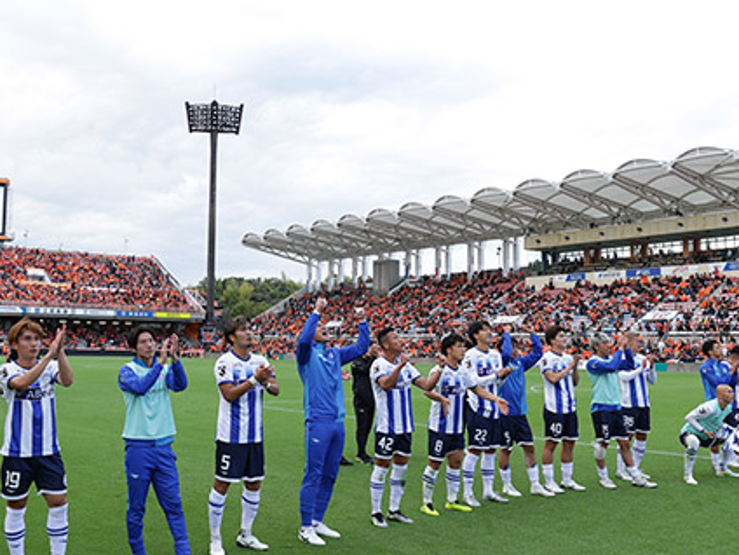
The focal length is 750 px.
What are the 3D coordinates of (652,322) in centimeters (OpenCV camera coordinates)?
(1488, 235, 4093)

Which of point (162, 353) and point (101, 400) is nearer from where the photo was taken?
point (162, 353)

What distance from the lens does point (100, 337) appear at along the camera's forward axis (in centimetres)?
5993

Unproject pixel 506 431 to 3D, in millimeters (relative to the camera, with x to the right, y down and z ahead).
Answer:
(1585, 1803, 8926)

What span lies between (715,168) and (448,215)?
1587cm

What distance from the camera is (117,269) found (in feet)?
216

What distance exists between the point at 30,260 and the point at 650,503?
201 feet

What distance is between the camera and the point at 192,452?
11.2 m

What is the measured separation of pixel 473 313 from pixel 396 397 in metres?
43.1

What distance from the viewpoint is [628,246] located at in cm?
4940

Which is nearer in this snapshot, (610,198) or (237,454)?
(237,454)

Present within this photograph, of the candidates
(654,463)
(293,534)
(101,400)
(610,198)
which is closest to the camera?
(293,534)

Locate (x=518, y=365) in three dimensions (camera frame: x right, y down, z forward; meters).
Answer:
(1.74, 1.03, 8.97)

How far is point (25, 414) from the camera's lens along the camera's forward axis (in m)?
5.14

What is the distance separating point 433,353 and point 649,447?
31.4 metres

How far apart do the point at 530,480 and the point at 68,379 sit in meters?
5.65

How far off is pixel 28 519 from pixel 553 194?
39.5 metres

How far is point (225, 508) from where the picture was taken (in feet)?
24.6

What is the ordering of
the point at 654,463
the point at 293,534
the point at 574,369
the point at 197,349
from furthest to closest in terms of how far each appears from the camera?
1. the point at 197,349
2. the point at 654,463
3. the point at 574,369
4. the point at 293,534

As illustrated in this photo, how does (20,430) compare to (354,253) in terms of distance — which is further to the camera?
(354,253)

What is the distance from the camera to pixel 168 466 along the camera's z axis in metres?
5.54

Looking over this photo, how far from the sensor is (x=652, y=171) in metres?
38.8

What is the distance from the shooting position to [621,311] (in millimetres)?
43080
